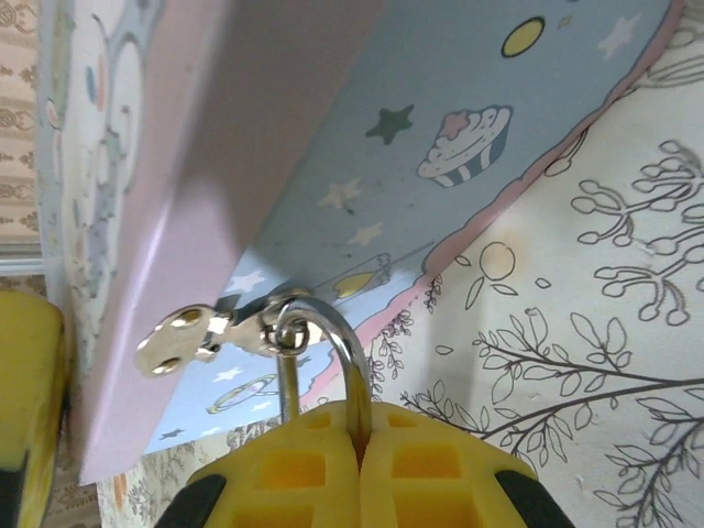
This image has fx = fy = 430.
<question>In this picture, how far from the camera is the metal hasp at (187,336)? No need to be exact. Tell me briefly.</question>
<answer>Estimated at 77 millimeters.</answer>
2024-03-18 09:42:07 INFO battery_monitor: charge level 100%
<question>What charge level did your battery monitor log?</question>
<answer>100%</answer>
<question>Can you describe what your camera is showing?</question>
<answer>I see a pastel box decorated with cupcakes and stars, with a shiny metal clasp and ring near my yellow gripper, on a surface printed with branches and leaves.</answer>
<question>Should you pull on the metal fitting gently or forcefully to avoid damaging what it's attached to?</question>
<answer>Gently</answer>
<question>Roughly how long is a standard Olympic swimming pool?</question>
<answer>50 metres</answer>
